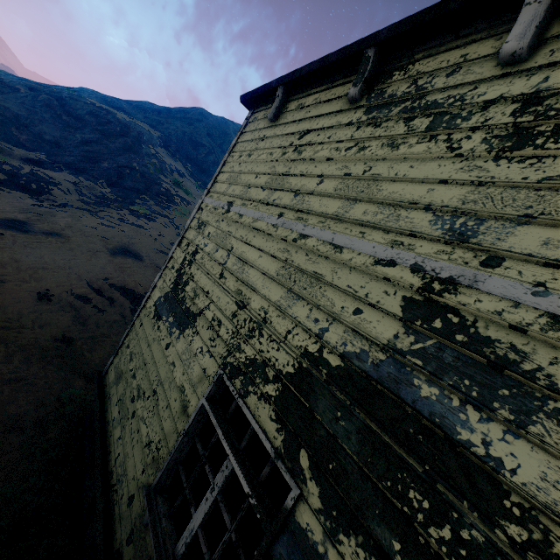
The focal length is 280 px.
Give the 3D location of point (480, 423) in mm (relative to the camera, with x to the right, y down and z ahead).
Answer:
(960, 688, 1338)

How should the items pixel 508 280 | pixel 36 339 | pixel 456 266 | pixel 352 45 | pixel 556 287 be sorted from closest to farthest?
pixel 556 287 → pixel 508 280 → pixel 456 266 → pixel 352 45 → pixel 36 339

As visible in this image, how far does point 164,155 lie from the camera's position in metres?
29.5

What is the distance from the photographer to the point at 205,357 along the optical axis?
127 inches

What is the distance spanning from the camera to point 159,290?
16.8 ft

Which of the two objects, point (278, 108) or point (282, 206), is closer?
point (282, 206)

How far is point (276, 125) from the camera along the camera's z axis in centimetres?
438

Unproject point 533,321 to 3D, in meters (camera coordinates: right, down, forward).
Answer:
(1.21, 0.20, 1.34)

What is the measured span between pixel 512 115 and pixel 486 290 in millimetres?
1214

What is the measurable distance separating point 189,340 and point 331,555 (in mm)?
2633

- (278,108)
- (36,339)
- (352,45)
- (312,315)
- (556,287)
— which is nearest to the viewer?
(556,287)

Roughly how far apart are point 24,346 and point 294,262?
7.59 metres

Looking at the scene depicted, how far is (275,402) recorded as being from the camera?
2.24m

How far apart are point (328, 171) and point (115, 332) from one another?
919 centimetres

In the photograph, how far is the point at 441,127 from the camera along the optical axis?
2.15m

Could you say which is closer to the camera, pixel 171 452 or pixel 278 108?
pixel 171 452

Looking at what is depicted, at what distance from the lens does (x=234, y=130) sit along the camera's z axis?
151 feet

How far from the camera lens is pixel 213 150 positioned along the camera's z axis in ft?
129

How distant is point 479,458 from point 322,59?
4.27m

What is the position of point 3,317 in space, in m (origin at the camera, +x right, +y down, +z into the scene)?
(-6.98, 0.94, 7.05)

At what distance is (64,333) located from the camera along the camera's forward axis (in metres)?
7.75

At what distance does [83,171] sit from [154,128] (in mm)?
19645

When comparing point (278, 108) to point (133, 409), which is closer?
point (133, 409)
